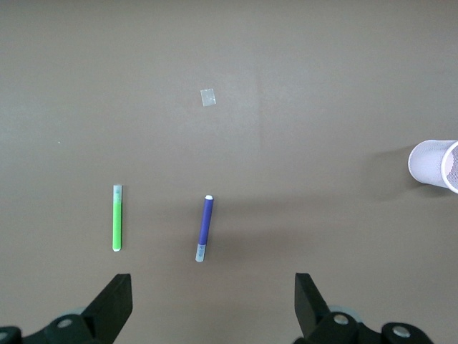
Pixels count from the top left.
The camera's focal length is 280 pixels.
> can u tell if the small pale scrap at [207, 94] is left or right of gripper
left
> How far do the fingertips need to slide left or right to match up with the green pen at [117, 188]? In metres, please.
0.210 m left
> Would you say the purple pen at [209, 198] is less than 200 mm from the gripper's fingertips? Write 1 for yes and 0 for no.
0
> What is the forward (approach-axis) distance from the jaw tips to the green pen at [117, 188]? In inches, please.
14.6 in
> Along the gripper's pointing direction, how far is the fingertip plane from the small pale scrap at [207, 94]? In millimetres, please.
361 mm
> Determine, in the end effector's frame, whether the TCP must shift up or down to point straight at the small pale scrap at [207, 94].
up
